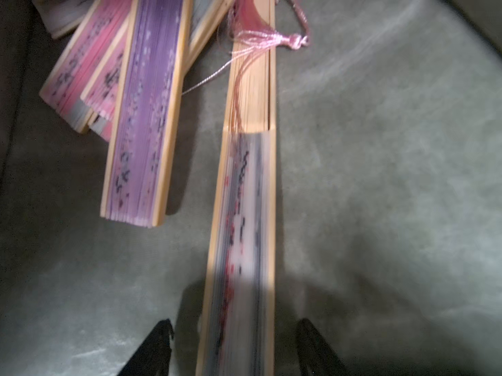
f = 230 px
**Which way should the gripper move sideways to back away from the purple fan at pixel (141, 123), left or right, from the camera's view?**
Right.

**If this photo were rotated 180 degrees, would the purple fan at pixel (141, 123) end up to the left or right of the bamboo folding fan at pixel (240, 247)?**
Right.

